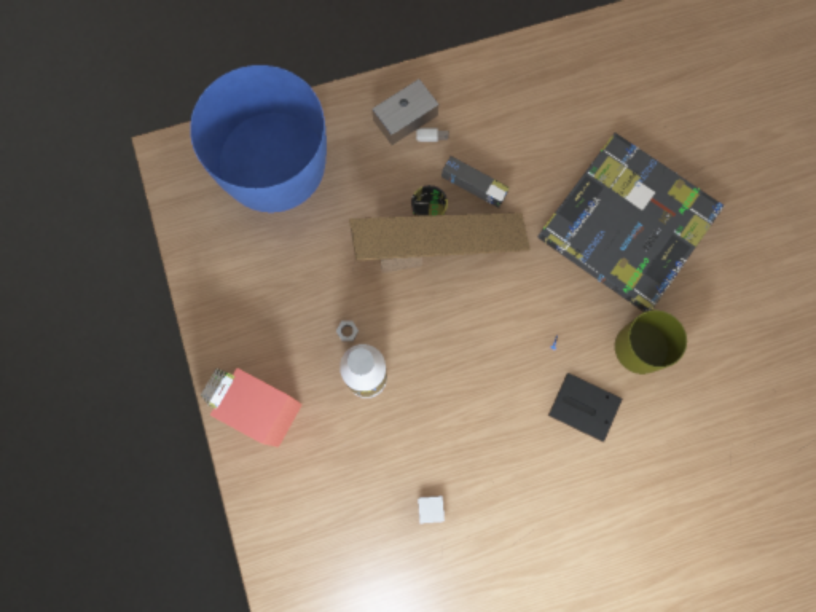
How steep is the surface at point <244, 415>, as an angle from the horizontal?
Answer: approx. 0°
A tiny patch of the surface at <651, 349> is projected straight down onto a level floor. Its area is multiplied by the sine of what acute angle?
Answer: approx. 90°
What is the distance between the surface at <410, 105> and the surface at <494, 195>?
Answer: approx. 17.3 centimetres
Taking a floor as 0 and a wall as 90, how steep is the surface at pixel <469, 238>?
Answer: approx. 22°
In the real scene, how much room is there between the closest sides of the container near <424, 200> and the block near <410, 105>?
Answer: approx. 8.4 centimetres
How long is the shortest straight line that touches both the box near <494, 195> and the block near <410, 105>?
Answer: approx. 6.9 centimetres
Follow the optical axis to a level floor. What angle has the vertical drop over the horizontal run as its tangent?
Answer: approx. 78°
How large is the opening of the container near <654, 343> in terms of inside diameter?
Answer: approx. 7.1 centimetres
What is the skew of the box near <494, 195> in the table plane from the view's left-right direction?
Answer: approx. 30°
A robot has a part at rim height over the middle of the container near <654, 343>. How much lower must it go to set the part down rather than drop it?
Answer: approx. 6.5 centimetres
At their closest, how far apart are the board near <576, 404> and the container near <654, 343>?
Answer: approx. 3.9 centimetres
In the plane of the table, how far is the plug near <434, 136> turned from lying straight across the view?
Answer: approx. 0°
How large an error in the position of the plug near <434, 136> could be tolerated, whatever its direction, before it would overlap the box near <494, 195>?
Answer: approx. 3.4 centimetres
